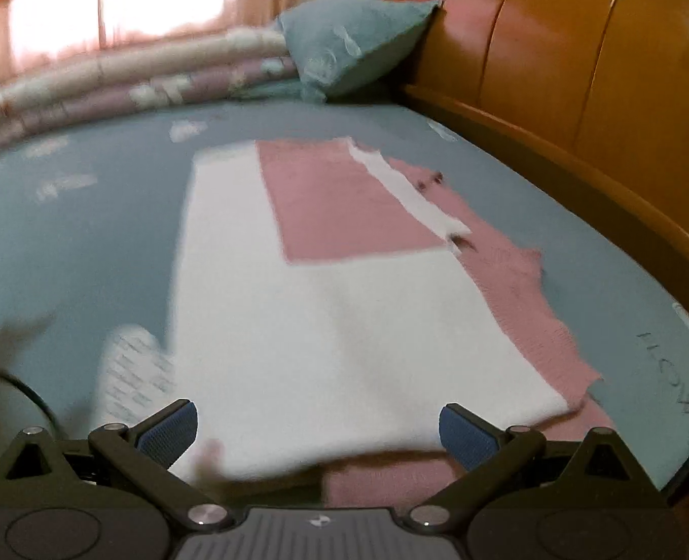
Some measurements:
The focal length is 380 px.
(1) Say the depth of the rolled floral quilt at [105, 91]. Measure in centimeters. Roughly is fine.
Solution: 76 cm
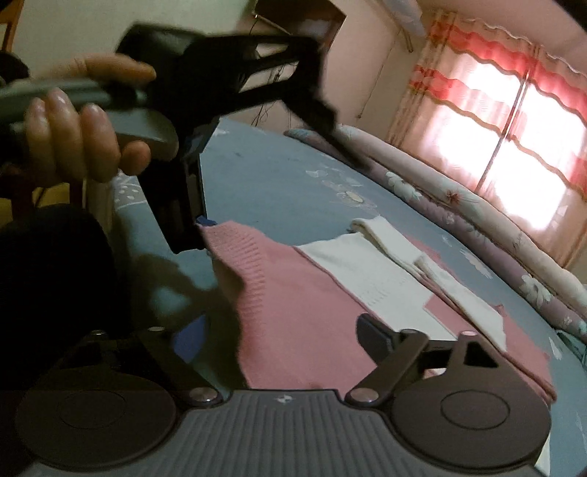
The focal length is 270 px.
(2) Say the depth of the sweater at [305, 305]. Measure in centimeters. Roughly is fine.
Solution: 24 cm
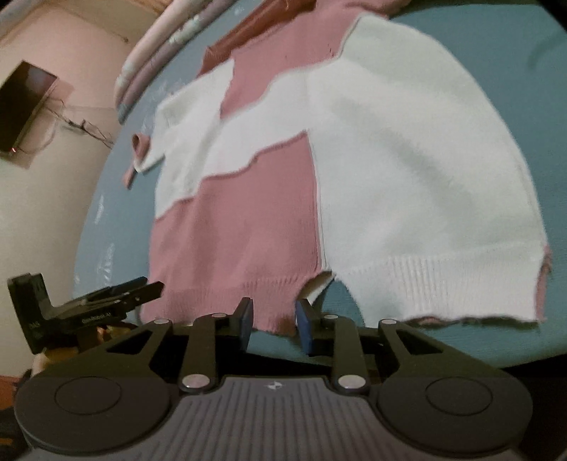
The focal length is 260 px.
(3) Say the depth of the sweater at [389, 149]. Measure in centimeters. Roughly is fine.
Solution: 16 cm
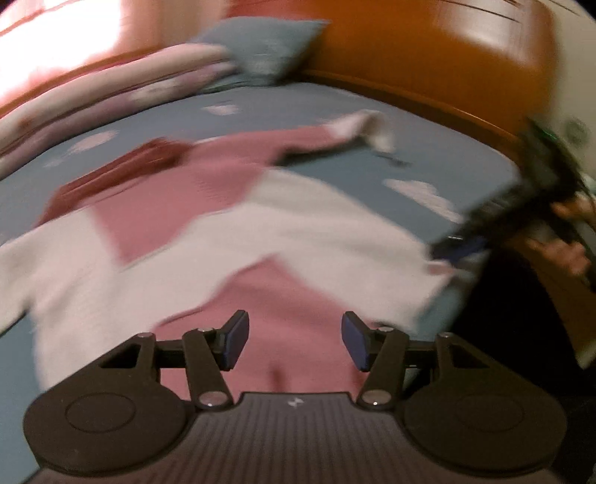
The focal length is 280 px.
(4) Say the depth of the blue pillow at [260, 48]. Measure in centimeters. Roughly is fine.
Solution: 89 cm
